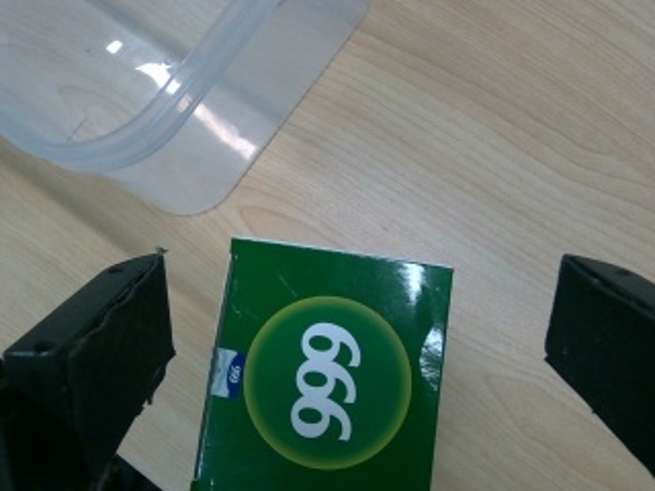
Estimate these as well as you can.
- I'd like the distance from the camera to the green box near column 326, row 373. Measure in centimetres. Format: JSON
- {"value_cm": 14.2}
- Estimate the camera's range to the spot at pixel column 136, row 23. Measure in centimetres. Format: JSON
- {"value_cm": 25.0}
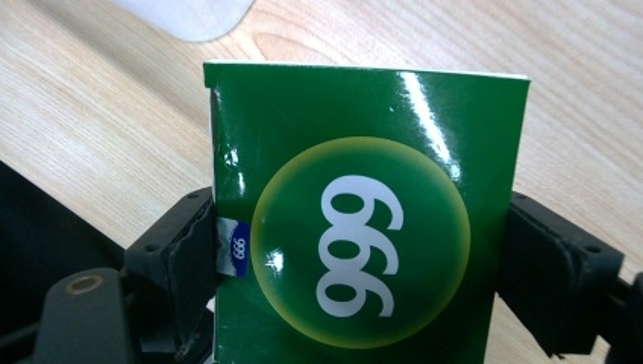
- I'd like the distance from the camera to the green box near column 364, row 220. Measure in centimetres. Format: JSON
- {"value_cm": 8.0}
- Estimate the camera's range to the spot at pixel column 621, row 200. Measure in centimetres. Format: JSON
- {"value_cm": 16.2}
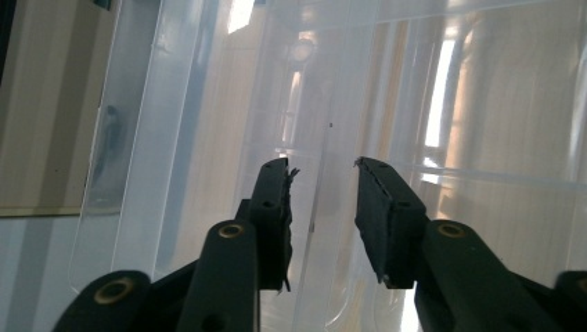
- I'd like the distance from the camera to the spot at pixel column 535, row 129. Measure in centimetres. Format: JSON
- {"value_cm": 22.3}
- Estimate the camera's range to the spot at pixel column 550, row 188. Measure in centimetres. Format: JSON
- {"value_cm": 21.2}
